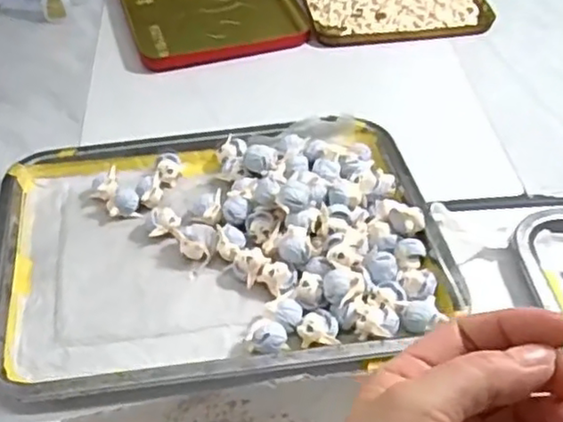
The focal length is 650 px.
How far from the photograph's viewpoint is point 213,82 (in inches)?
28.45

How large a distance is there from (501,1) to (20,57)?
573mm

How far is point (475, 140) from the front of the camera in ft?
2.133

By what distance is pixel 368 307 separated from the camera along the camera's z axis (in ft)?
1.511

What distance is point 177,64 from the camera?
0.749m

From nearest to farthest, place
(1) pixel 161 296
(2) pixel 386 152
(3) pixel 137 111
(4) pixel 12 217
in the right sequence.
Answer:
(1) pixel 161 296
(4) pixel 12 217
(2) pixel 386 152
(3) pixel 137 111

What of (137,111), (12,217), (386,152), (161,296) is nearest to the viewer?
(161,296)

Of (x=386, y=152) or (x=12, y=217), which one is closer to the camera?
(x=12, y=217)

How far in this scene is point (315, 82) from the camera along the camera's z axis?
0.716 metres

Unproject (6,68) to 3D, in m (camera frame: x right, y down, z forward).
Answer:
(-0.325, -0.168, 0.742)

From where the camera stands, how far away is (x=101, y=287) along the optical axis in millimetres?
485

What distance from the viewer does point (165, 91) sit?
28.03 inches

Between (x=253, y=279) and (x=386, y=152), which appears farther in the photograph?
(x=386, y=152)

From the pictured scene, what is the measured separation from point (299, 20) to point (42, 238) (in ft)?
1.406

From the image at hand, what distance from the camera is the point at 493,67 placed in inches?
28.74

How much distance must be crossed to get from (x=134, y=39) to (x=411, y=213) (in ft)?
1.391

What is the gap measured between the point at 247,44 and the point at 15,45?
28.6 centimetres

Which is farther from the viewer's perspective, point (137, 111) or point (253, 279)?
point (137, 111)

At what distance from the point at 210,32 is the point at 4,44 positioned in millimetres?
258

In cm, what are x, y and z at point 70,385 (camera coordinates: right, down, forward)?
(-14.0, 11.5, 40.8)

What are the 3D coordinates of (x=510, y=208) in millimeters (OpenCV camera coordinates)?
(184, 0, 562)

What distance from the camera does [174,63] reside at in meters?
0.747

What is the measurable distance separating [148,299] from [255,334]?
0.091m
